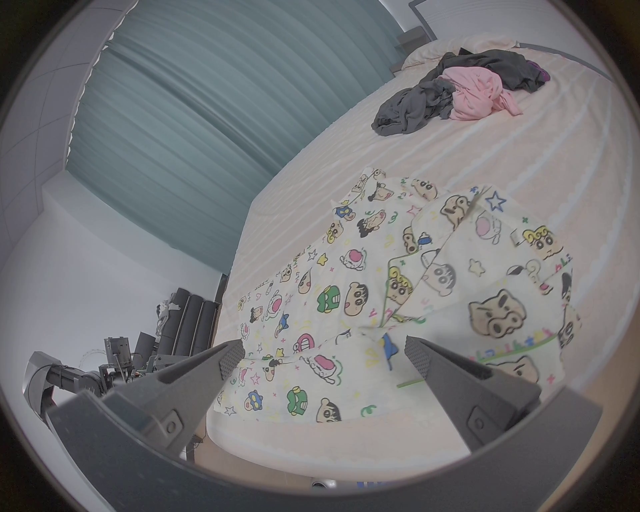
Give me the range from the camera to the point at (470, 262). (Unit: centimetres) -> 15.7cm.
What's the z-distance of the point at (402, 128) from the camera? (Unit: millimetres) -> 366mm.
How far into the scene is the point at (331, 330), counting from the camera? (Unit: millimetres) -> 248mm.
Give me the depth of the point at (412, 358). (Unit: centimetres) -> 8.3cm.
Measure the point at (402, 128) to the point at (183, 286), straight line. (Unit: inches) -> 94.3in.
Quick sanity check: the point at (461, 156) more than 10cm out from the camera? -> Yes.
